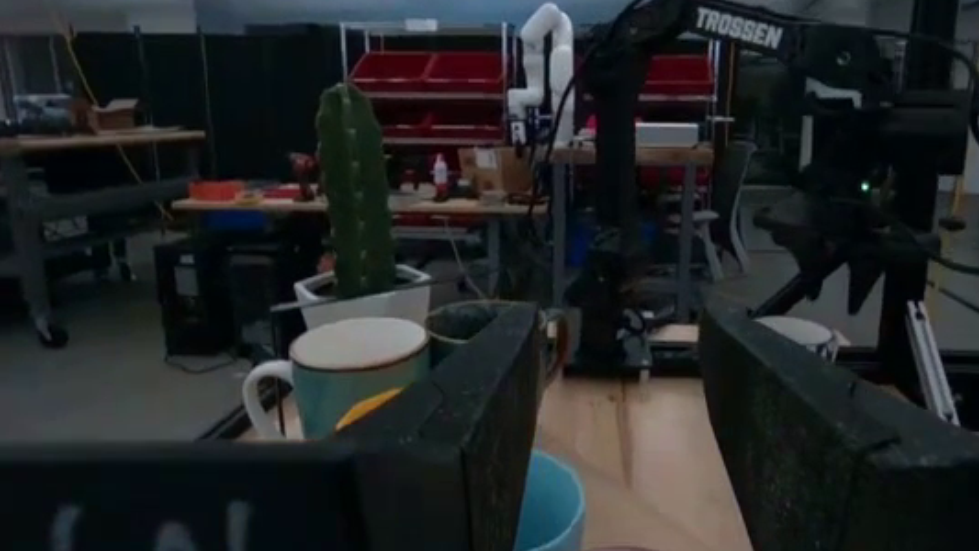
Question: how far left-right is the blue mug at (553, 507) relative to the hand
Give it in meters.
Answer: 0.022 m left.

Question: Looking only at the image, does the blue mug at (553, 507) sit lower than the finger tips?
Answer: Yes.

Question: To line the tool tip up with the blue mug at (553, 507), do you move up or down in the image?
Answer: Down.

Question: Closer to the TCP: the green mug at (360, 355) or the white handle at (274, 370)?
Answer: The green mug.

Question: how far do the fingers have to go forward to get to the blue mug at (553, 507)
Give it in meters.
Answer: 0.145 m.

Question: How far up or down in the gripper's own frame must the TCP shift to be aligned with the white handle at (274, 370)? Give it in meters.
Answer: 0.185 m down.

